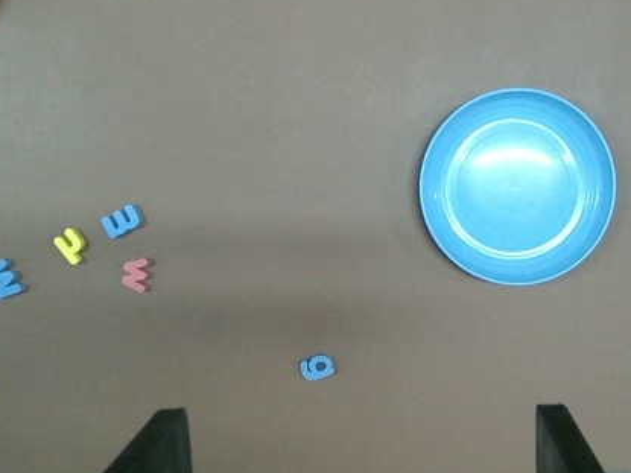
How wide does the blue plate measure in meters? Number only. 0.195
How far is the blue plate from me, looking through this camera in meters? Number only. 0.602
